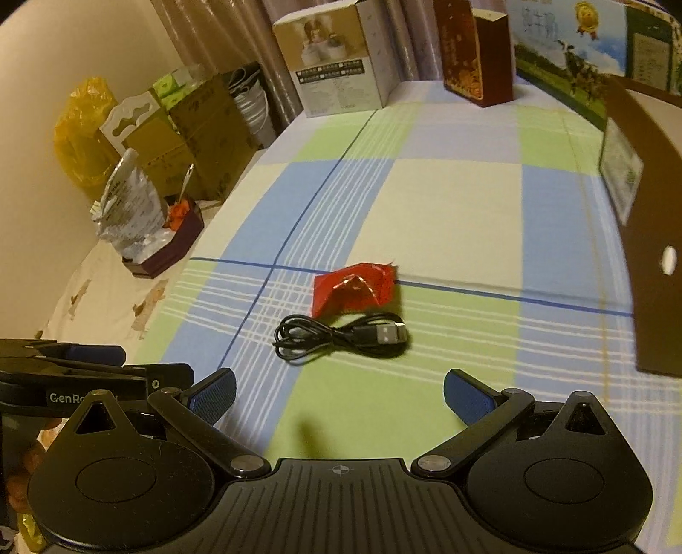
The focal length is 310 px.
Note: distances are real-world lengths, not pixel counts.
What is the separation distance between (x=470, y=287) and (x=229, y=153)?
1.125 metres

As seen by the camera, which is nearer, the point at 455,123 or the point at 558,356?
the point at 558,356

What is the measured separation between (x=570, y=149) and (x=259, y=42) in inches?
54.69

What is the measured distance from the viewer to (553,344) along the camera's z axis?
7.10 inches

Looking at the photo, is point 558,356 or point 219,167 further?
point 219,167

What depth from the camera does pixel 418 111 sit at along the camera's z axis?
405 mm

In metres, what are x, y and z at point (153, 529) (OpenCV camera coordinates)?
(-0.030, 0.037, 0.034)

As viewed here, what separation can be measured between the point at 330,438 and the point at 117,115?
1391 mm

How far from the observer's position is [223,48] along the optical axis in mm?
1188

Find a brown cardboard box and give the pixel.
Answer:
(652, 238)

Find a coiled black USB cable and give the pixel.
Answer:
(341, 336)

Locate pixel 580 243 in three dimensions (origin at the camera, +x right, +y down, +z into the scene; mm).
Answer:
(206, -45, 213)

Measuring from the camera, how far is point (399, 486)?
0.051 metres

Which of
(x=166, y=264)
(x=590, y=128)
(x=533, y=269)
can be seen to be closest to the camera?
(x=533, y=269)

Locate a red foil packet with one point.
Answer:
[353,289]

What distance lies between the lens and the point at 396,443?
0.177 m

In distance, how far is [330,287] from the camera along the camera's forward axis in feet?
0.761

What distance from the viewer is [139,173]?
823 mm

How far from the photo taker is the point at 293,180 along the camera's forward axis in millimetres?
374

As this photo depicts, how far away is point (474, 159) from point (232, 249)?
0.286 metres
